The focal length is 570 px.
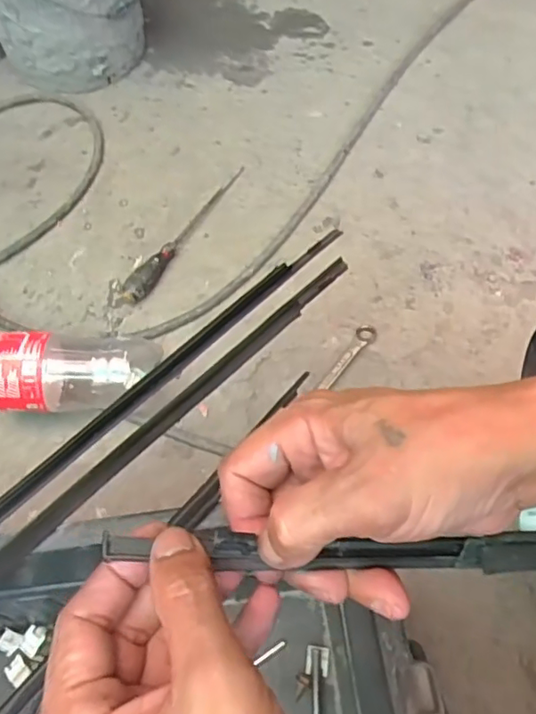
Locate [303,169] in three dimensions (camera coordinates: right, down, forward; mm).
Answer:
(56, -301, 919)

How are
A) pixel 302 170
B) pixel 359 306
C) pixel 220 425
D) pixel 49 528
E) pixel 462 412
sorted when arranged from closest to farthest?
pixel 462 412 < pixel 49 528 < pixel 220 425 < pixel 359 306 < pixel 302 170

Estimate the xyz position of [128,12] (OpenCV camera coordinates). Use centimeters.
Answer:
(-23.0, -56.8, 94.5)

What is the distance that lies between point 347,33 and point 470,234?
50.8 cm

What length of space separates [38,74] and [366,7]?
62.4 cm

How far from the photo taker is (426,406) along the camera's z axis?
21.4 centimetres

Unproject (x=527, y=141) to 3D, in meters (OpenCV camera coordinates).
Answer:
(0.427, -0.355, 0.943)

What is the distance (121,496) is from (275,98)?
0.720 metres

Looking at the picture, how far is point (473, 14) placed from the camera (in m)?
1.075

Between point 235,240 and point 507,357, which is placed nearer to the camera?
point 507,357

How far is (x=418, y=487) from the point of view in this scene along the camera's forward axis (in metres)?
0.198

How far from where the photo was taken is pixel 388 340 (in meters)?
0.759

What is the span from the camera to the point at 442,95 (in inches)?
39.45

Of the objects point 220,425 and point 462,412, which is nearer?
point 462,412

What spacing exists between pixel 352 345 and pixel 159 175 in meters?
0.429

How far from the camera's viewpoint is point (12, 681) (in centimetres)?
54.4

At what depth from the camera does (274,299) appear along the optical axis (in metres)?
0.497

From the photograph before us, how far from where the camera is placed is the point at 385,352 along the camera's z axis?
2.455 ft

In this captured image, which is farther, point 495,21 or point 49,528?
point 495,21

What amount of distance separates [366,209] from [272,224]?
14.8 cm

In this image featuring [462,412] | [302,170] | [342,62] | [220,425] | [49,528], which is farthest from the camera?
[342,62]

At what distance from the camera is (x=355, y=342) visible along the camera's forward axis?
74.9 centimetres

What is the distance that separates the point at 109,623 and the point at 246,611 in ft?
0.180
